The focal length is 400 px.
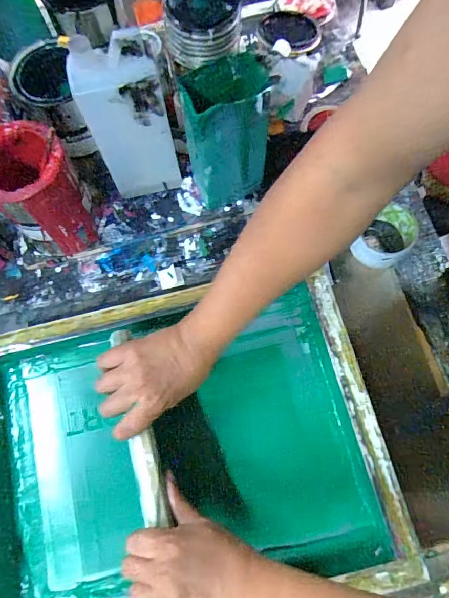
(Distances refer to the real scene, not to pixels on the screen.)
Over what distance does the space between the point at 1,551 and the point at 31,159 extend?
0.459 metres

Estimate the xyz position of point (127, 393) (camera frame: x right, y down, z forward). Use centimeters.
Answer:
(-10.0, 9.8, 40.4)

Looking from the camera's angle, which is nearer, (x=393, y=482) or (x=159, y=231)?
(x=393, y=482)

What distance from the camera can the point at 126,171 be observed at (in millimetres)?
563

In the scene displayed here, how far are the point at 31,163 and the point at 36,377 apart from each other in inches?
10.87

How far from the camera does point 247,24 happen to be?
725 millimetres

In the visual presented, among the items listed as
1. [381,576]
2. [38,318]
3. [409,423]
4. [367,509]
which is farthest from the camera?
[38,318]

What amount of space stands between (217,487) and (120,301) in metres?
0.292

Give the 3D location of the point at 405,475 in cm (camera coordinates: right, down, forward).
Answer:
(23.7, 23.2, 50.3)

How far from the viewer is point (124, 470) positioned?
51.1 centimetres

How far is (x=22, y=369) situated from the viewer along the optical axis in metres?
0.542

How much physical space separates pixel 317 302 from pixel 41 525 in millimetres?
448

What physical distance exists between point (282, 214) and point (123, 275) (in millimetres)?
311

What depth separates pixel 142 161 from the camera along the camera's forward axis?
55.3 centimetres

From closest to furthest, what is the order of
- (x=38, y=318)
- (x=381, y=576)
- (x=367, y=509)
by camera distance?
(x=381, y=576) → (x=367, y=509) → (x=38, y=318)

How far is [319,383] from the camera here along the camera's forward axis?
538 mm

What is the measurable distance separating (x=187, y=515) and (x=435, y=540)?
31.3 cm

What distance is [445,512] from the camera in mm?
478

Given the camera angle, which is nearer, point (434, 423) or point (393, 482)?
point (393, 482)

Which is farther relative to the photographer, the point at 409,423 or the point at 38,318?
the point at 38,318

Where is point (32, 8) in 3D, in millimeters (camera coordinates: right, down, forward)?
(-253, -381, 552)

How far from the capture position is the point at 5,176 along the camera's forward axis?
47.4cm

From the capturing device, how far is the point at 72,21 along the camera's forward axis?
1.836ft
